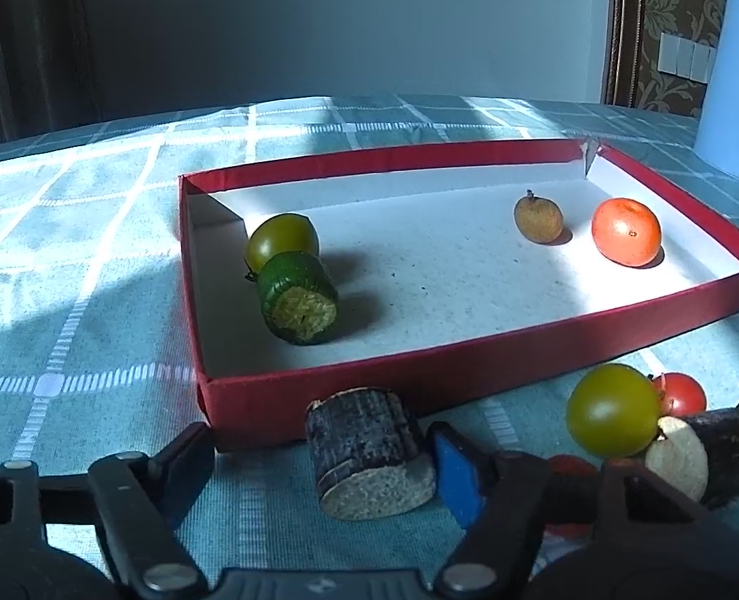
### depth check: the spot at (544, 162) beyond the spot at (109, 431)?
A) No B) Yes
B

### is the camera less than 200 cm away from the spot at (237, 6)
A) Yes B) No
A

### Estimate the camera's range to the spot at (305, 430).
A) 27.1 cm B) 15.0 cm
B

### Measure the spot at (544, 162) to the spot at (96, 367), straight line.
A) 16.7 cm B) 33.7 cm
B

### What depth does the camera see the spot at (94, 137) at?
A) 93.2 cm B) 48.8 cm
B

